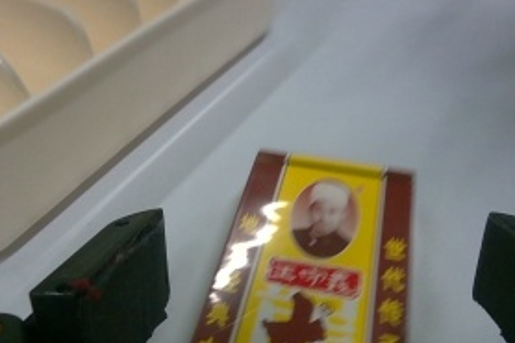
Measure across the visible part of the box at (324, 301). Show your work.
Actual size ~ 5.6 cm
Edge pixels: (208, 297), (406, 305)
Apparent size = sqrt((406 - 208)**2 + (305 - 297)**2) = 198 px
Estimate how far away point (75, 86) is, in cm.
13.6
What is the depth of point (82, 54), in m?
0.142
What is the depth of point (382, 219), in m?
0.130
